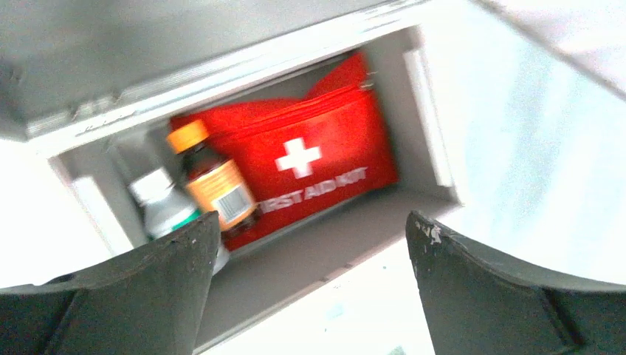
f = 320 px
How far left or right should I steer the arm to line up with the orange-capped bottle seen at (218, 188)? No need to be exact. Left 77 millimetres.
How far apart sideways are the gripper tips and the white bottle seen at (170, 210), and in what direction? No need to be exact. Left 116 millimetres.
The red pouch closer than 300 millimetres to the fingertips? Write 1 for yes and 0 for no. 1
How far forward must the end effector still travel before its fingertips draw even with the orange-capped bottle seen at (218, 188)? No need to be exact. 78 millimetres.
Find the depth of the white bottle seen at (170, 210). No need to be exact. 258 millimetres.
